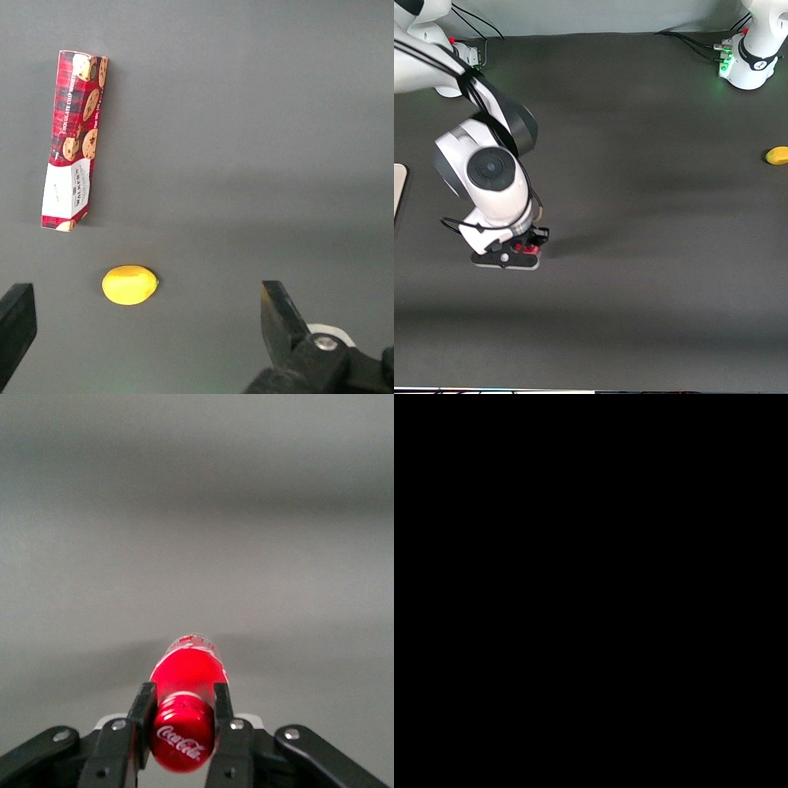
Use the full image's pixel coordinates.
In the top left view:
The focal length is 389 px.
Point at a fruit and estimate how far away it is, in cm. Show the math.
Location: (130, 283)
Opposite edges: (101, 285), (158, 285)
Size in pixels = 158 - 101 = 57 px
Actual size ~ 8.5 cm
Distance = focal length * actual size / size in pixels = 389 * 8.5 / 57 = 58.0 cm
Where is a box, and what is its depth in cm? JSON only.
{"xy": [73, 140], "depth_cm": 48.9}
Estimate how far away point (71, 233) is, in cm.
58.7
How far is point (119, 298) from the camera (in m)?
0.573
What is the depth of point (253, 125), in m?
0.558
